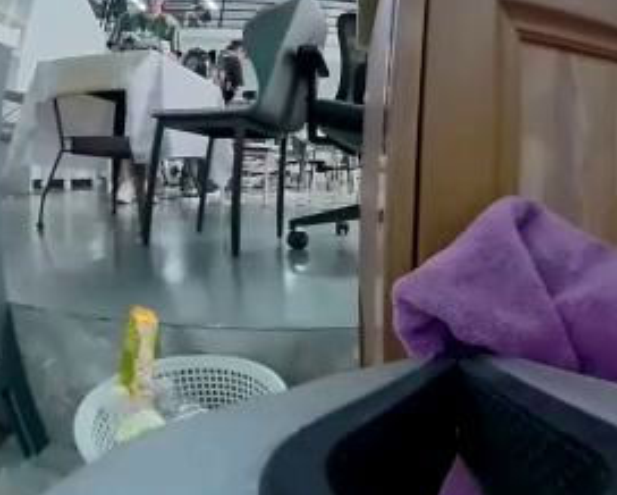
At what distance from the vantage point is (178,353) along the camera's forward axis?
58.7cm

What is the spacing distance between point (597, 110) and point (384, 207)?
12.9 centimetres

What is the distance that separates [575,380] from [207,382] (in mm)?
575

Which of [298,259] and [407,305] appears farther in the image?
[298,259]

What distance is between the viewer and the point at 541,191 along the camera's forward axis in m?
0.139

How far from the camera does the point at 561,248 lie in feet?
0.312

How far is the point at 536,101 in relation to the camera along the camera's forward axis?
131 millimetres

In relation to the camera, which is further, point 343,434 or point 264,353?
point 264,353

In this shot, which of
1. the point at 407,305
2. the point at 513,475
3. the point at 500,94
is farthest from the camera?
the point at 500,94

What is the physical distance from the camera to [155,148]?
1137mm

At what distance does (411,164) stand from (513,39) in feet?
0.273

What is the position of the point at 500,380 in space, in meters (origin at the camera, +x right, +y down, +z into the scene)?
(0.050, 0.040, 0.085)

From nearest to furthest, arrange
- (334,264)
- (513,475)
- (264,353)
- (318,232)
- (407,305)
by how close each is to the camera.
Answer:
(513,475) → (407,305) → (264,353) → (334,264) → (318,232)

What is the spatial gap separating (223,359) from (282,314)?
12.1 centimetres

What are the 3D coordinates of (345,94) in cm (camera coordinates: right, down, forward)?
(12.0, -61.0, 131.4)

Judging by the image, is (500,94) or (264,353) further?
(264,353)

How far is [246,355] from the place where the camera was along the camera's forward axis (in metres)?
0.573

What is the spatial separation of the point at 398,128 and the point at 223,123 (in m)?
1.019

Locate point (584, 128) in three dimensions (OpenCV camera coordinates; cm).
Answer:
(13.8, -6.0, 12.9)

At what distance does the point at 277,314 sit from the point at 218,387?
15.0 centimetres

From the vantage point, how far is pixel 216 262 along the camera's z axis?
3.241 ft

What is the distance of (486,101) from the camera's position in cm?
12.9

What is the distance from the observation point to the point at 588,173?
0.438 ft
